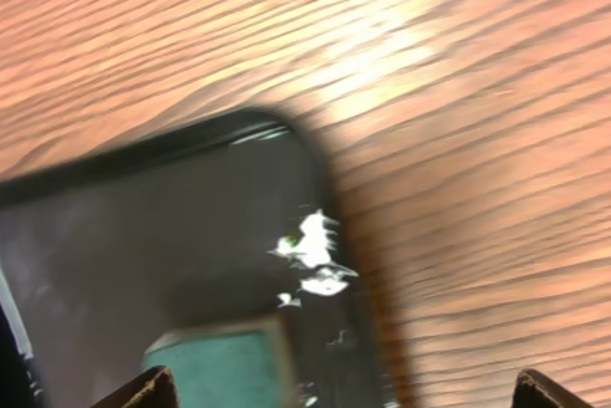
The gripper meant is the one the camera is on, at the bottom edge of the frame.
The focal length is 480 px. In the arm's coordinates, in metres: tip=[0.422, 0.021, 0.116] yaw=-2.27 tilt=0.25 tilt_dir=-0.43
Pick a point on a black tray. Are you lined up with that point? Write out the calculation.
Black tray: pixel (131, 233)
Where the gripper would land: (361, 247)
Gap right in the picture ≈ -0.107 m
Gap up in the picture ≈ 0.004 m
Picture right, in the arm's axes = (cos(yaw), sin(yaw)) = (cos(-2.27), sin(-2.27)) = (-0.644, -0.765)
Picture up, in the arm's axes = (-sin(yaw), cos(yaw)) = (0.765, -0.644)
Move = gap right · picture right + gap up · picture up = -0.107 · (-0.644, -0.765) + 0.004 · (0.765, -0.644) = (0.072, 0.079) m
Target = tip + move = (0.422, 0.021) + (0.072, 0.079) = (0.494, 0.100) m
Distance to move = √(0.072² + 0.079²) = 0.107 m
Lined up (within 0.02 m)? 0.107 ≥ 0.02, so no
